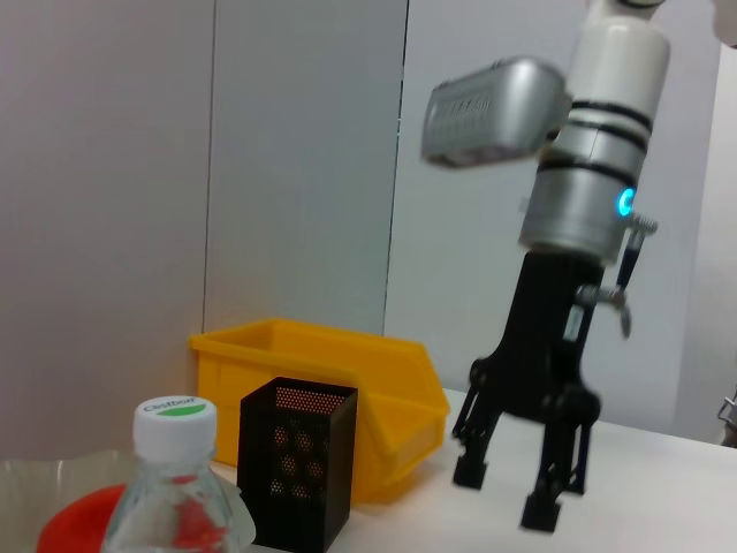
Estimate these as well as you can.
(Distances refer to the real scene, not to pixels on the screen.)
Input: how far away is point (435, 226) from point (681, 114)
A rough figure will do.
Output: ~335 mm.
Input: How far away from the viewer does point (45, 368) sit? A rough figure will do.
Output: ~525 mm.
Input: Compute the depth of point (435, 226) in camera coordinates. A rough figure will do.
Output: ~988 mm.
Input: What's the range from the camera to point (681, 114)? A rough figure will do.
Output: ~858 mm.
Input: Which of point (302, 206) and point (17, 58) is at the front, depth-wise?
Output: Point (17, 58).
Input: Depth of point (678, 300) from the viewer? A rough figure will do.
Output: ~882 mm.
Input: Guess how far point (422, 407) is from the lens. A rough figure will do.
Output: ~692 mm.
